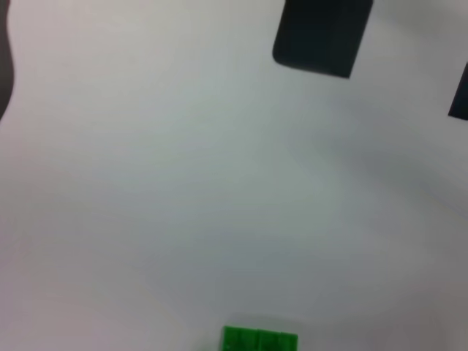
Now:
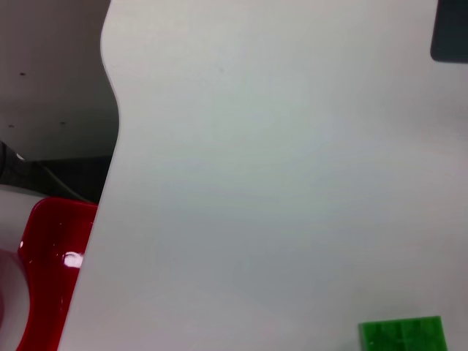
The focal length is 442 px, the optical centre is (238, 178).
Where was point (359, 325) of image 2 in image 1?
[222, 328]
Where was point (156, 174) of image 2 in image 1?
[41, 153]
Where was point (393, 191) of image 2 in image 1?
[276, 206]
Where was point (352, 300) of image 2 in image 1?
[218, 304]
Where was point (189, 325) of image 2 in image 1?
[46, 313]
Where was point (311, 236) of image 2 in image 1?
[190, 238]
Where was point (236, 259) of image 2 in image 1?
[110, 251]
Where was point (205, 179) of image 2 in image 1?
[93, 166]
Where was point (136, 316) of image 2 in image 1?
out of view
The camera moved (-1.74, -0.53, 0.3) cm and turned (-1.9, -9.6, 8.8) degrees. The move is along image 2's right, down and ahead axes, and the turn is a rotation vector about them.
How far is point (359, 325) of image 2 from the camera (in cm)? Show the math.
Same point in image 1: (222, 328)
Lens distortion: small
Without the rotation = (222, 328) rotated by (1.9, 9.6, -8.8) degrees = (318, 309)
Disparity in x = 318 - 359 = -41 px
Pixels from centre = 318 - 238 = 80 px
Depth = (focal length * move right - pixels from centre * move ahead) / disparity = (442 * (-1.74) - 80 * 0.3) / (-41) = (-769.08 - 24) / (-41) = -793.08 / (-41) = 19.3 cm
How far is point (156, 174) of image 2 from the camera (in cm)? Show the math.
Same point in image 1: (41, 153)
Lens distortion: small
Without the rotation = (41, 153) rotated by (1.9, 9.6, -8.8) degrees = (121, 163)
Disparity in x = 121 - 156 = -35 px
Pixels from centre = 121 - 238 = -117 px
Depth = (focal length * move right - pixels from centre * move ahead) / disparity = (442 * (-1.74) - (-117) * 0.3) / (-35) = (-769.08 - (-35.1)) / (-35) = -733.98 / (-35) = 21.0 cm
